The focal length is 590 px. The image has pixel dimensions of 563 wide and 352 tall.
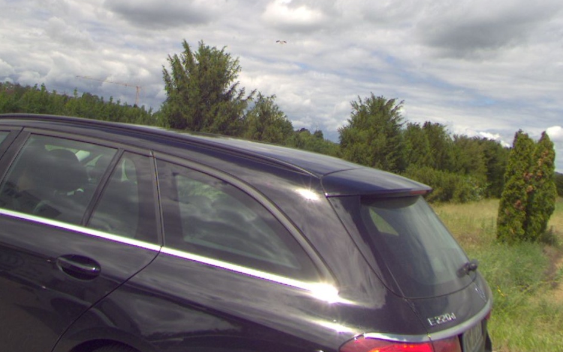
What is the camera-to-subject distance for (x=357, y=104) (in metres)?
33.9

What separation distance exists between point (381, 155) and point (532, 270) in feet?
55.5

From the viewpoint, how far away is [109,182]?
355cm

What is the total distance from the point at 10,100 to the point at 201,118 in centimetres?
5864

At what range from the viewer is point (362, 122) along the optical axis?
105ft

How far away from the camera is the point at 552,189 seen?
1007 inches

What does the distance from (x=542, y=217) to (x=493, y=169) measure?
40.0 metres

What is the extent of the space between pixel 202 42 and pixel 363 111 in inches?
596

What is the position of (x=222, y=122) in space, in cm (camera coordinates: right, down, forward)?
(-184, -160, 1810)

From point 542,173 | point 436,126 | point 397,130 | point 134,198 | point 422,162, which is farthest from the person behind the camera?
point 436,126

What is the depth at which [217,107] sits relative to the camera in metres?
18.3

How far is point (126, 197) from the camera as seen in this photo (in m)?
3.55

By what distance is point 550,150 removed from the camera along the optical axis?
21214mm

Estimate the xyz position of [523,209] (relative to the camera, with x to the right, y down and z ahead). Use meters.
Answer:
(7.95, 1.01, 20.98)

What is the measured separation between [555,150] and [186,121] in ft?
41.0

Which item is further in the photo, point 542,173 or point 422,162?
point 422,162

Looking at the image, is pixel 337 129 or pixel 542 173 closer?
pixel 542 173

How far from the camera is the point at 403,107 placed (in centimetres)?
3307

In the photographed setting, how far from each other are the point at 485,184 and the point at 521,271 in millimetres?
36685

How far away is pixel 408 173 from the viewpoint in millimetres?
33834

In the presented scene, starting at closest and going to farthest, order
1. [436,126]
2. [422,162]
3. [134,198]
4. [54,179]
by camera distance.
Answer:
[54,179] → [134,198] → [422,162] → [436,126]

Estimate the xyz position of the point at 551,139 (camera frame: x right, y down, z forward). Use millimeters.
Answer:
(9059, -1258, 21324)

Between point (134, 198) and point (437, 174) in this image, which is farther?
point (437, 174)
